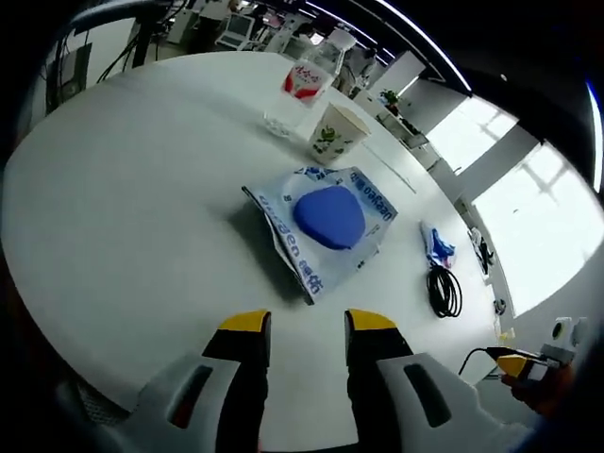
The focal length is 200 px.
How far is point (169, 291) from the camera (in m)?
0.100
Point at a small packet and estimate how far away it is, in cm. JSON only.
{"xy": [435, 245], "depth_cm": 37.2}
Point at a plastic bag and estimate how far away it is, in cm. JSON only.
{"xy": [292, 245], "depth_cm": 15.0}
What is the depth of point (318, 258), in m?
0.176
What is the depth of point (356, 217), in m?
0.238
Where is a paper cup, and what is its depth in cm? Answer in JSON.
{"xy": [333, 131], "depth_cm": 24.0}
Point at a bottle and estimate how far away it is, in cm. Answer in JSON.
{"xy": [310, 78], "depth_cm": 19.2}
